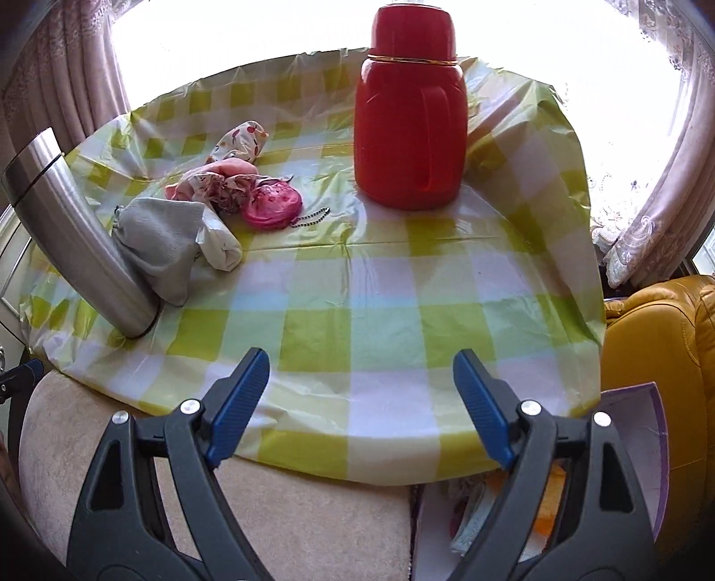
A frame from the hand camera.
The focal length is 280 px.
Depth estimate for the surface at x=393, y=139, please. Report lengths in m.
0.241
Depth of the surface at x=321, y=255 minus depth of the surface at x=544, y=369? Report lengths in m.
0.091
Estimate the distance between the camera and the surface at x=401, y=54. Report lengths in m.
0.194
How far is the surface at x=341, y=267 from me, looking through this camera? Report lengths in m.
0.254
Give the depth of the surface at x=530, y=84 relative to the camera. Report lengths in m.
0.216
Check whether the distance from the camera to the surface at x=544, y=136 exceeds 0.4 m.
No.
